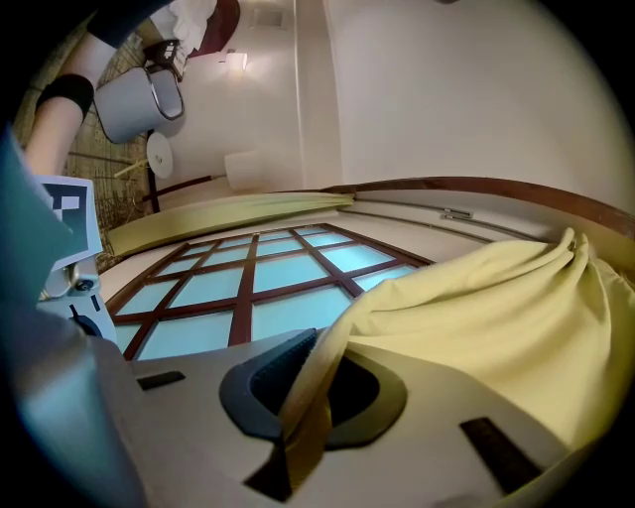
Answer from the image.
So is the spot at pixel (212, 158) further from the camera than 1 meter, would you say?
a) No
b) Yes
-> b) Yes
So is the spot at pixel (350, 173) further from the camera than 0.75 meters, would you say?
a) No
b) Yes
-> b) Yes
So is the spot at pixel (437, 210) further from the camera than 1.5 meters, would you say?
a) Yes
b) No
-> b) No
